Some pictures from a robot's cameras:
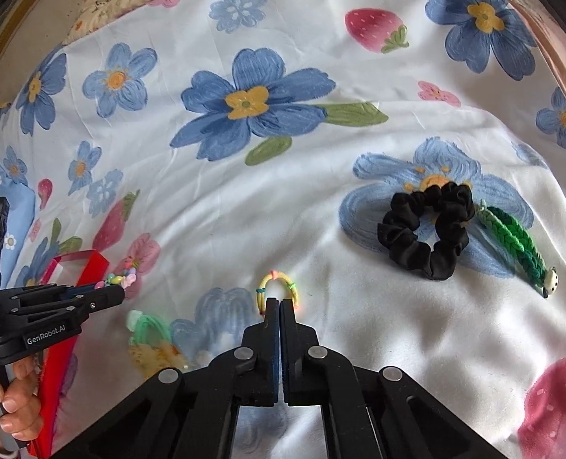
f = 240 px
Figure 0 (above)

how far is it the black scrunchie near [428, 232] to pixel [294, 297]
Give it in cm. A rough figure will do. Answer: 10 cm
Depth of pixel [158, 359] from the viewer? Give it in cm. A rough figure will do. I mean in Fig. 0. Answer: 12 cm
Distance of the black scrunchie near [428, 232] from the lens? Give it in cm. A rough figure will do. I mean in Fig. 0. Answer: 14 cm
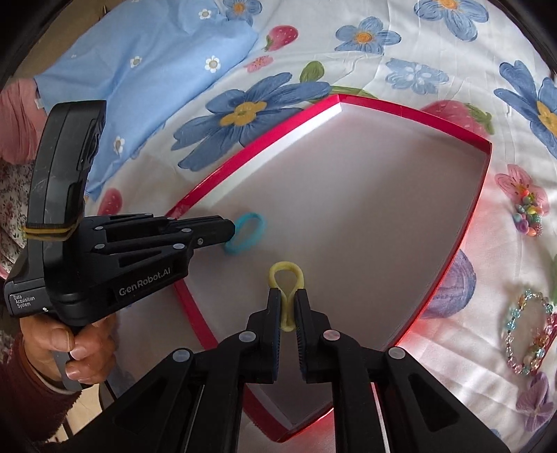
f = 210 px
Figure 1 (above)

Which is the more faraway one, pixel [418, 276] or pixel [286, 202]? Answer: pixel [286, 202]
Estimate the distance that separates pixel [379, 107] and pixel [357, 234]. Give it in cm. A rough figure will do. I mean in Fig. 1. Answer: 18 cm
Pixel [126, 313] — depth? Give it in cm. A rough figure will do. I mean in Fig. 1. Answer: 15 cm
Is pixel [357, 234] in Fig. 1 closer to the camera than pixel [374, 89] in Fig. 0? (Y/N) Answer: Y
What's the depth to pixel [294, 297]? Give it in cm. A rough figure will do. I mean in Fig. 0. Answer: 14 cm
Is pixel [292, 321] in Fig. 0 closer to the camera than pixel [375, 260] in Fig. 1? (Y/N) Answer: Y
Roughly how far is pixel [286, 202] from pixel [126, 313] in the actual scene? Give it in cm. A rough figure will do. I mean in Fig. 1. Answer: 18 cm
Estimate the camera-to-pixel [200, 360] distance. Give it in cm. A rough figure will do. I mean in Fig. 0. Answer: 14 cm
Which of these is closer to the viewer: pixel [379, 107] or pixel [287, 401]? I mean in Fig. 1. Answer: pixel [287, 401]
